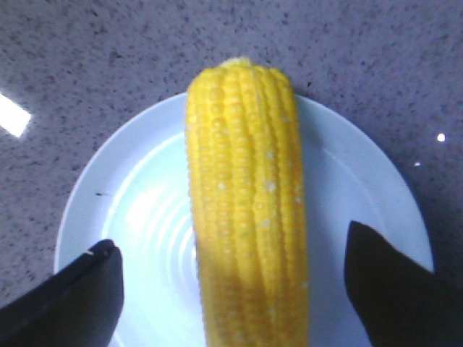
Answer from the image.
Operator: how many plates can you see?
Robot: there's just one plate.
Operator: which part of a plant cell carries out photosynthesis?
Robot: the chloroplast
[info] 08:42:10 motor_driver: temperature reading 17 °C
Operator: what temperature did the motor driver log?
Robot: it logged 17 °c.
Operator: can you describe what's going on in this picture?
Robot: a yellow ear of corn is lying across a pale, round plate on a dark speckled surface. two dark, blurry gripper fingers poke in from the lower left and lower right.
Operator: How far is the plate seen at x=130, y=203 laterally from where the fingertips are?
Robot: 6.0 centimetres left
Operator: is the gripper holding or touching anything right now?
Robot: no, it looks empty
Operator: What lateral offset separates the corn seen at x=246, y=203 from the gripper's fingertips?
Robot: 0.4 centimetres right
